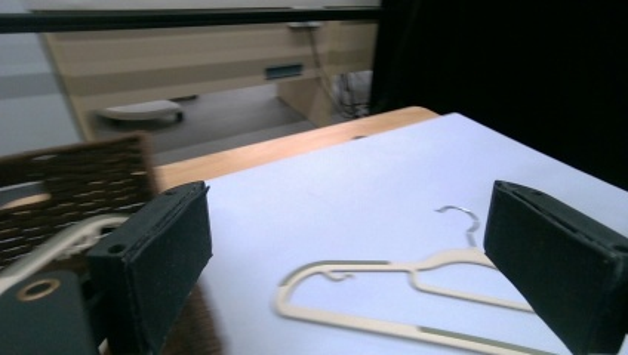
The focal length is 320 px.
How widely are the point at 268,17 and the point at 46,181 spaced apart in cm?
98.1

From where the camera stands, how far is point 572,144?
0.95m

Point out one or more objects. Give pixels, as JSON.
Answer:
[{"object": "table hanger", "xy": [399, 266]}]

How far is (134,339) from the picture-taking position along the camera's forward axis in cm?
6.1

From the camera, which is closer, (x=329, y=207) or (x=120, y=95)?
(x=329, y=207)

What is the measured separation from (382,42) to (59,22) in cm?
120.9

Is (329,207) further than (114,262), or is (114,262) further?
(329,207)

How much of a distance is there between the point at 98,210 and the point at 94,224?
2.0 centimetres

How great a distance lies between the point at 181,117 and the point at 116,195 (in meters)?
1.72

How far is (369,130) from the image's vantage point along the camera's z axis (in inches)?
25.86

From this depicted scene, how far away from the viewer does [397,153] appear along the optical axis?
1.810 feet

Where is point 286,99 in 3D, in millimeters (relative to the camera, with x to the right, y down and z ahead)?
(-190, -532, 2194)

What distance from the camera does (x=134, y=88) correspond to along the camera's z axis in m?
1.29

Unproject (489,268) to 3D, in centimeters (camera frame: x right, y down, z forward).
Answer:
(19.6, 10.2, 35.7)

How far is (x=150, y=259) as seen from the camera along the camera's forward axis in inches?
2.54

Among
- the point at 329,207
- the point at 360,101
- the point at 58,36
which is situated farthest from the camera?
the point at 360,101

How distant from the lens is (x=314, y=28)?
157.1cm

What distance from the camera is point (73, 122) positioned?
1.21m
